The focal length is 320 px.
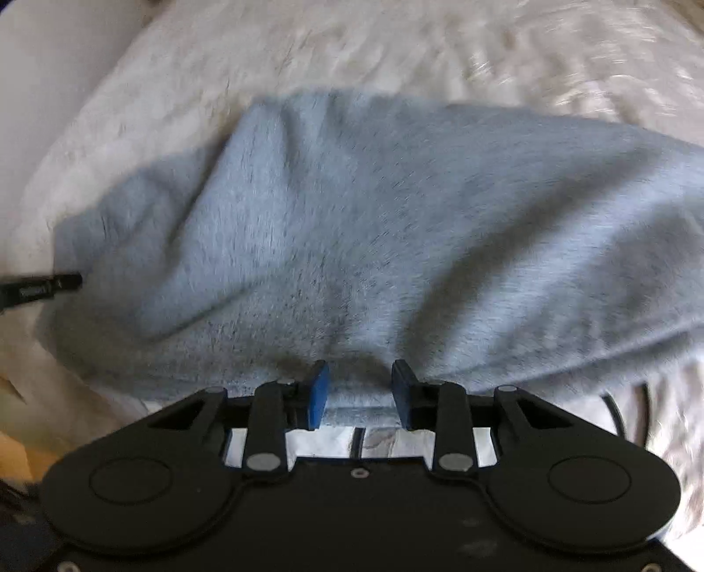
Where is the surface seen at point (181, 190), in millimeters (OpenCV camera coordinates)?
(-147, -78, 230)

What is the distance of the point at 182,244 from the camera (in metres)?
0.203

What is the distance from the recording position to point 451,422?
0.233 feet

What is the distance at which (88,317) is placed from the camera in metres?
0.205

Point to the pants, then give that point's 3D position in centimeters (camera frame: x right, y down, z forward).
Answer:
(374,211), at (0.8, -4.6, 20.0)

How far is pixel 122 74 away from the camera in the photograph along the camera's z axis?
41.4cm

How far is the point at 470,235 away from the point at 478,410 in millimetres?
123

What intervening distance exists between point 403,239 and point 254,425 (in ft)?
0.481

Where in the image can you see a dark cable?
(616, 417)

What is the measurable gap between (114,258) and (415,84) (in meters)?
0.304

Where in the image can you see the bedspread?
(396,48)

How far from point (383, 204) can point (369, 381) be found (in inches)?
4.21

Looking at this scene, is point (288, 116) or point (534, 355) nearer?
point (534, 355)

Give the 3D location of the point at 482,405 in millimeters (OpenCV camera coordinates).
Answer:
(35, 35, 85)

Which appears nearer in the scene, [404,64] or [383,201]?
[383,201]

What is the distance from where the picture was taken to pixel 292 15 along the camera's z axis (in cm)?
34.4

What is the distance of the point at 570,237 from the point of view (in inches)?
6.73

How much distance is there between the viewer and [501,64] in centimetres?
23.9

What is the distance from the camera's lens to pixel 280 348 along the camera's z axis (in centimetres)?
16.8

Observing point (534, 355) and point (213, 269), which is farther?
point (213, 269)
